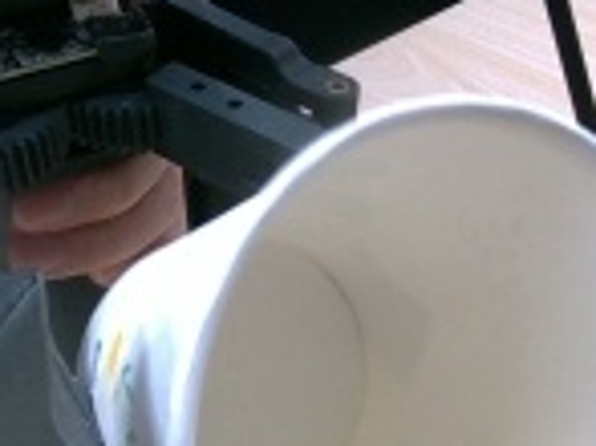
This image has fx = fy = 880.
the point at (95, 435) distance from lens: 0.13 m
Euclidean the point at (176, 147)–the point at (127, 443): 0.10 m
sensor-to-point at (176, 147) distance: 0.20 m
